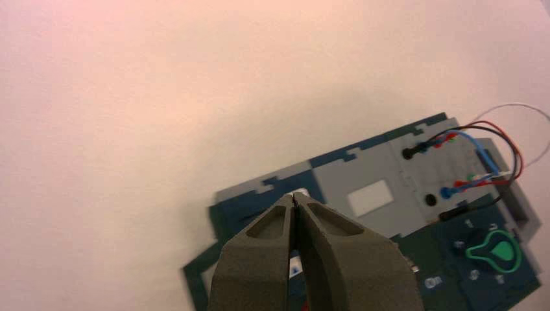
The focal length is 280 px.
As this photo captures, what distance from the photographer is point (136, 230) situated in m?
0.313

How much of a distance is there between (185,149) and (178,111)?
0.054m

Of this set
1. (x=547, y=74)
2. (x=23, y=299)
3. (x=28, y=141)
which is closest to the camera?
(x=23, y=299)

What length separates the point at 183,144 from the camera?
354mm

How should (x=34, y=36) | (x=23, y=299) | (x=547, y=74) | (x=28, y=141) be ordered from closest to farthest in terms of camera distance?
(x=23, y=299) < (x=28, y=141) < (x=34, y=36) < (x=547, y=74)

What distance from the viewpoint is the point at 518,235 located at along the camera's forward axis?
0.319 m

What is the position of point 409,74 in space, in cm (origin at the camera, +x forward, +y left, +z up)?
(47.4, -22.9, 13.9)

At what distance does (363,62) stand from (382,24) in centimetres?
10.0

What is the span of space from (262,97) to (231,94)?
0.043 m

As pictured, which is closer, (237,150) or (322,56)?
(237,150)

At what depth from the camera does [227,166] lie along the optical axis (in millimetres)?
358

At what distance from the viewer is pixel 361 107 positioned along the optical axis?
432mm

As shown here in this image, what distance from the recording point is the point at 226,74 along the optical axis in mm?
397

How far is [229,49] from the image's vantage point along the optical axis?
411 mm

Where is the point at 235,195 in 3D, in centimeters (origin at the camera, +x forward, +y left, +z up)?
(26.2, 3.6, -3.7)

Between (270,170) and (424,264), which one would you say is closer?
(424,264)

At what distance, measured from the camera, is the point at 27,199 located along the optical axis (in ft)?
0.981

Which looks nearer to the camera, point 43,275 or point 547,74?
point 43,275

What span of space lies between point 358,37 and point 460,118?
220 mm

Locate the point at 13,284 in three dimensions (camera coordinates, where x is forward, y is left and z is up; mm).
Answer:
(276, 257, -127)

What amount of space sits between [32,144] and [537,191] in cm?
72.2

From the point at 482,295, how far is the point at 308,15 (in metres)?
0.448

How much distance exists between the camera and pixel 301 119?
1.319 ft
